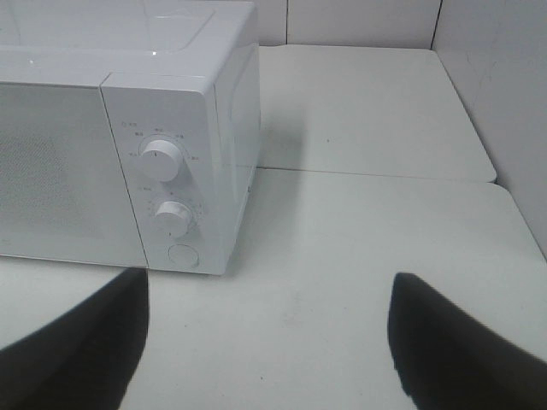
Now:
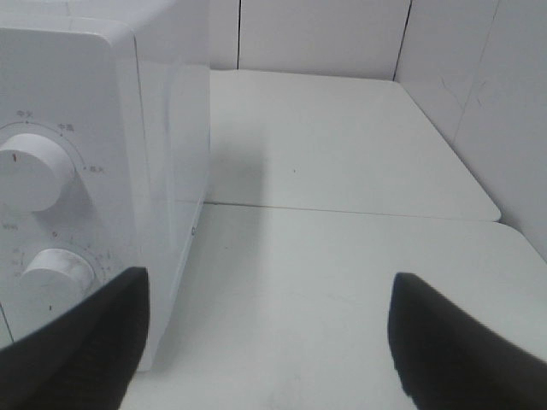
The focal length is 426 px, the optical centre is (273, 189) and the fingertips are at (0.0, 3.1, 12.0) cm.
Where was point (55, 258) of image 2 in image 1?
[172, 206]
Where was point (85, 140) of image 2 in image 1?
[189, 143]
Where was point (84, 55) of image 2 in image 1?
[189, 100]
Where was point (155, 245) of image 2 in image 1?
[225, 199]
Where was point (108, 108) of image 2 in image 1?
[201, 126]
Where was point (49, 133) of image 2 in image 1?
[170, 139]
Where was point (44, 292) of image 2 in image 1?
[166, 225]
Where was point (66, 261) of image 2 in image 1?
[178, 208]
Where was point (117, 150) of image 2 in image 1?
[206, 147]
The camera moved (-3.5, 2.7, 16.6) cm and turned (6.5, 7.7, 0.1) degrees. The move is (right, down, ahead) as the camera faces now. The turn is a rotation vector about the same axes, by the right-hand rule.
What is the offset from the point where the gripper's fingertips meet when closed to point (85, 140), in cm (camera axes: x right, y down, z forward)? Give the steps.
Match in image 1: (189, 143)
Lens distortion: small
With the camera's turn undone = (189, 143) rotated by (-6.5, -7.7, -0.1) degrees = (128, 191)
Disparity in y = 191 - 140 = 51 px
Pixels from centre = 191 - 189 = 2 px
Depth = (focal length * move down - pixels from centre * move ahead) / disparity = (426 * 2.7 - 2 * 16.6) / 51 = (1150.2 - 33.2) / 51 = 1117 / 51 = 21.9 cm
Right of the camera = (x - centre x) * depth / focal length = (85 - 273) * 21.9 / 426 = -9.7 cm
Down from the camera = (y - centre y) * depth / focal length = (140 - 189) * 21.9 / 426 = -2.5 cm
Offset = (right, down, depth) - fingertips = (-9.7, -2.5, 21.9) - (0.0, 3.1, 12.0) = (-9.7, -5.6, 9.9) cm
Between the fingers? no
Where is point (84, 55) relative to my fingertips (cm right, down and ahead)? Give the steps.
Match in image 1: (189, 100)
Lens distortion: small
With the camera's turn undone = (189, 100) rotated by (-6.5, -7.7, -0.1) degrees = (129, 147)
Disparity in y = 147 - 55 = 92 px
Pixels from centre = 147 - 189 = -42 px
Depth = (focal length * move down - pixels from centre * move ahead) / disparity = (426 * 2.7 - (-42) * 16.6) / 92 = (1150.2 - (-697.2)) / 92 = 1847.4 / 92 = 20.1 cm
Right of the camera = (x - centre x) * depth / focal length = (84 - 273) * 20.1 / 426 = -8.9 cm
Down from the camera = (y - centre y) * depth / focal length = (55 - 189) * 20.1 / 426 = -6.3 cm
Offset = (right, down, depth) - fingertips = (-8.9, -6.3, 20.1) - (0.0, 3.1, 12.0) = (-8.9, -9.4, 8.1) cm
Between the fingers? no
